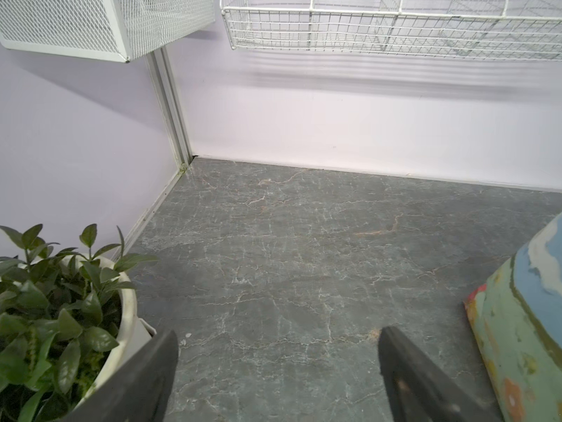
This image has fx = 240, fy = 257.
<question>Relative to the hand, does the potted plant fall on the left or right?</question>
<answer>left</answer>
<question>Forward distance along the gripper's axis, fingertips to the potted plant, in centimeters? Just the number.</question>
<answer>4.9</answer>
